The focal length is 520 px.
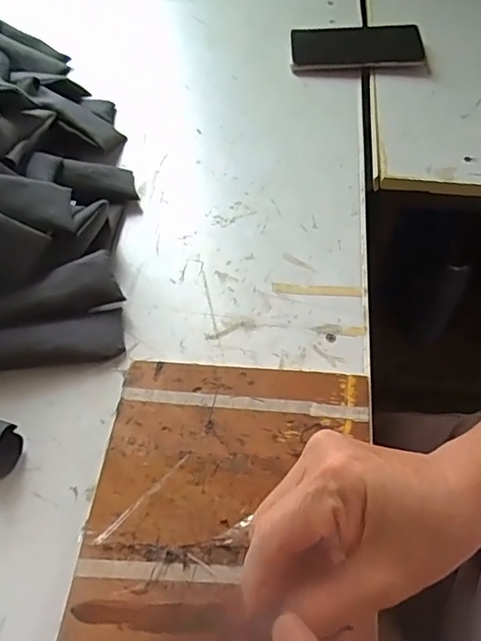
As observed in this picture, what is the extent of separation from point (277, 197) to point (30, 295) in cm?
22.7

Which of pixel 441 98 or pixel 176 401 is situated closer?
pixel 176 401

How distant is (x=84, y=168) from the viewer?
484mm

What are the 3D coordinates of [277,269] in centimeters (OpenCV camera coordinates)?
(3.4, -4.6, 45.5)

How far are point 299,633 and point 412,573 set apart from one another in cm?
4.9

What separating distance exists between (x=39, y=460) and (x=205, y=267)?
0.188 meters

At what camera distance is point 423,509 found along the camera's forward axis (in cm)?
21.4

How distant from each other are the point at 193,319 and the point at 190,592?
0.190 meters

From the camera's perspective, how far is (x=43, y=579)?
0.357 metres

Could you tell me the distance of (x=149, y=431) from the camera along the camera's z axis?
1.255 ft

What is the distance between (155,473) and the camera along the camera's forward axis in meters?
0.368

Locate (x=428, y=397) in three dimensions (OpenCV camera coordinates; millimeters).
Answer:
(401, 159, 1069)

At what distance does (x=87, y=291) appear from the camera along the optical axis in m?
0.422

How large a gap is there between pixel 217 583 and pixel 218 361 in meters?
0.149

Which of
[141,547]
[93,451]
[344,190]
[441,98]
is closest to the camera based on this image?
[141,547]

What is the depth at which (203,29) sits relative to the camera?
0.644 meters

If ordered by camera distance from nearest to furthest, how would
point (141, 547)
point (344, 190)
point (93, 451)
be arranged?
point (141, 547) < point (93, 451) < point (344, 190)

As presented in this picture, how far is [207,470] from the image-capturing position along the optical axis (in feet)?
1.201

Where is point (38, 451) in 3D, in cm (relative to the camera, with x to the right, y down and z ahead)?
(-13.4, 8.7, 39.5)

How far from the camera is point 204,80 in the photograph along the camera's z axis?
58.6 centimetres

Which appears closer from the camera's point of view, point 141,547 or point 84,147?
point 141,547

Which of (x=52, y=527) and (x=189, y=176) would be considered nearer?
(x=52, y=527)

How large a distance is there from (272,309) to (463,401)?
2.527 ft
